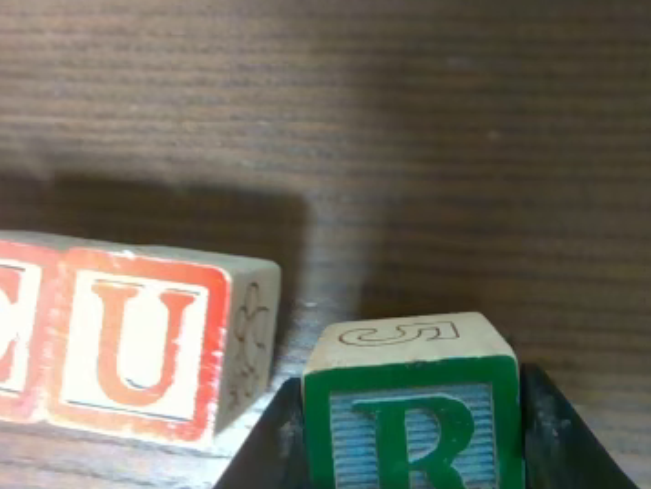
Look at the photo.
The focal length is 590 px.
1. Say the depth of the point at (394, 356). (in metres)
Approx. 0.085 metres.
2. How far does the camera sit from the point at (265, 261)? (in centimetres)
Approx. 12.6 centimetres.
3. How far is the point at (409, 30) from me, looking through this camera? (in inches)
Approx. 4.9 inches.
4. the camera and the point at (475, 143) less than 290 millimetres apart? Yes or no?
Yes.
